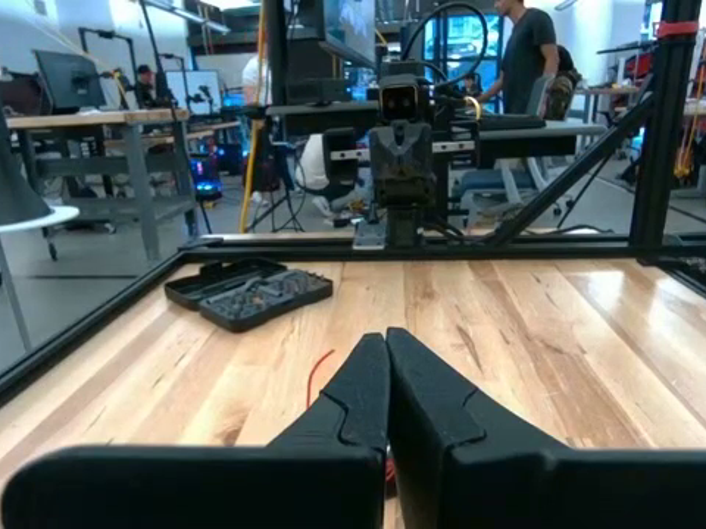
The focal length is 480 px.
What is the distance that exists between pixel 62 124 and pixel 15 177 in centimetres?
103.2

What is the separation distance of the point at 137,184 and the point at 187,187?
2.097ft

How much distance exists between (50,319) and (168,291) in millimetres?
2200

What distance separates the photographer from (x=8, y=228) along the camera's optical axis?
5.351 feet

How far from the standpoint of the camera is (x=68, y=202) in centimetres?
324.0

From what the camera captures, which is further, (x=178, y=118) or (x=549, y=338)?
(x=178, y=118)

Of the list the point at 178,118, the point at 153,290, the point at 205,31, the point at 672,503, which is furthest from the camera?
the point at 205,31

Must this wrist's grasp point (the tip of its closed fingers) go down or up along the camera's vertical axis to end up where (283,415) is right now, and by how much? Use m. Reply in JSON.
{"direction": "down", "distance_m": 0.107}

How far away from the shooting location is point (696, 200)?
13.176ft

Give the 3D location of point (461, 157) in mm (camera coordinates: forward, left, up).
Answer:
(586, -132, 130)

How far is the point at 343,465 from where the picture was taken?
3.4 cm

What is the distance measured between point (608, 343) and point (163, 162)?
3.30 meters

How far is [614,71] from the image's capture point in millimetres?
5011

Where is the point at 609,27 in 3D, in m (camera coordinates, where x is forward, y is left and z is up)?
(4.925, -2.640, 2.445)

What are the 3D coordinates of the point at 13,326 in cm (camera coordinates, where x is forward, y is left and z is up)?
(234.0, 170.3, -31.4)

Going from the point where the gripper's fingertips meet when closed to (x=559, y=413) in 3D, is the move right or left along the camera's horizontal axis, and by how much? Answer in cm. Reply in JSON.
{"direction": "right", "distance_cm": 15.9}

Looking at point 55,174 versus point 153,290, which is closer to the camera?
point 153,290

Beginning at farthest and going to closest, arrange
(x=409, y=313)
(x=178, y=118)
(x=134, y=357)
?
1. (x=178, y=118)
2. (x=409, y=313)
3. (x=134, y=357)

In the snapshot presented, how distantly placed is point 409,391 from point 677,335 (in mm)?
534

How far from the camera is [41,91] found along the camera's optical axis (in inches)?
122.81

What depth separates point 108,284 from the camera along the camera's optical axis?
2.87 metres

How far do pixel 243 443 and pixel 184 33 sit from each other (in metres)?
5.49

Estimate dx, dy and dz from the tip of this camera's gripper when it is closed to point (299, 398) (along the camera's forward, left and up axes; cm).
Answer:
(31.3, 5.6, -10.0)

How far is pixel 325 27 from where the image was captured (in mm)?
1042

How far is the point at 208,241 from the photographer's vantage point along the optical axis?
2.715 feet

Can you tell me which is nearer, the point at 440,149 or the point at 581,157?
the point at 440,149

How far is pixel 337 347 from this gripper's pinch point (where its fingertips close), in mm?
405
